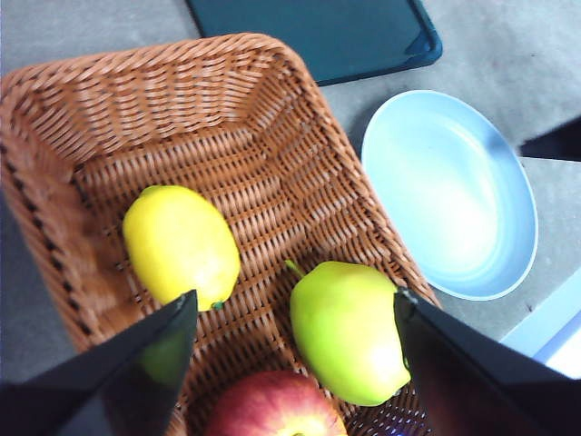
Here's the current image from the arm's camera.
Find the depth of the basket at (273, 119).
313 millimeters
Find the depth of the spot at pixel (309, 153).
301 millimeters
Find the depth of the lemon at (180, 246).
218 millimeters
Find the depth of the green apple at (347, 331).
234 millimeters
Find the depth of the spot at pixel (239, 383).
236 millimeters
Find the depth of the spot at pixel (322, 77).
377 millimeters
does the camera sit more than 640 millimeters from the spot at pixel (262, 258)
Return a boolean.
false
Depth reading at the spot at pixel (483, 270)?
389 millimeters
